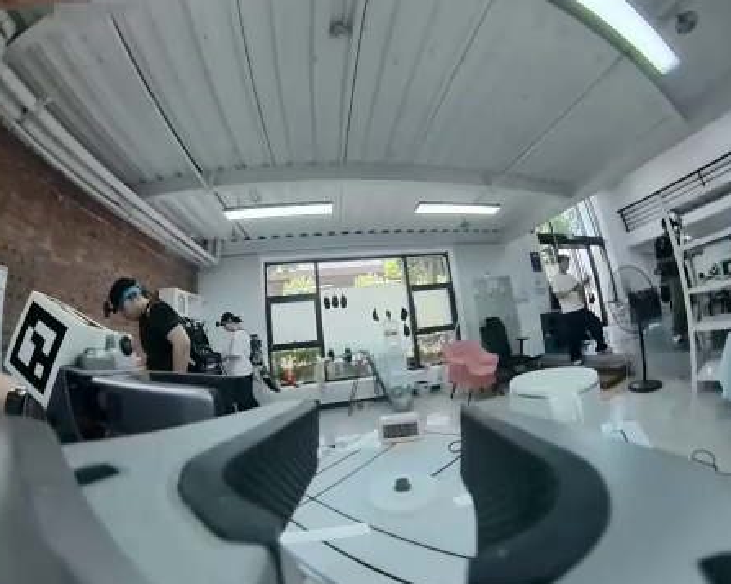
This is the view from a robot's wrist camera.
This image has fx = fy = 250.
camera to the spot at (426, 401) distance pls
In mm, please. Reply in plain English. The spot at (426, 401) is at a depth of 3452 millimeters.
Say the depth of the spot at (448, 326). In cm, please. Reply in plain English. The spot at (448, 326) appears at a camera distance of 443.4 centimeters.
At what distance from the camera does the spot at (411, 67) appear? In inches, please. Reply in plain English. The estimated depth of the spot at (411, 67) from the camera is 53.1 inches.
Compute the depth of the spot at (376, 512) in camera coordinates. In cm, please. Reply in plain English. Along the camera's viewing axis, the spot at (376, 512) is 37.1 centimeters out.
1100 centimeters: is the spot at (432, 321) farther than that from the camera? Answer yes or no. no
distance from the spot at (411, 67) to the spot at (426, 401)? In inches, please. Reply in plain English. The 3D distance between the spot at (411, 67) and the spot at (426, 401) comes to 153.2 inches.
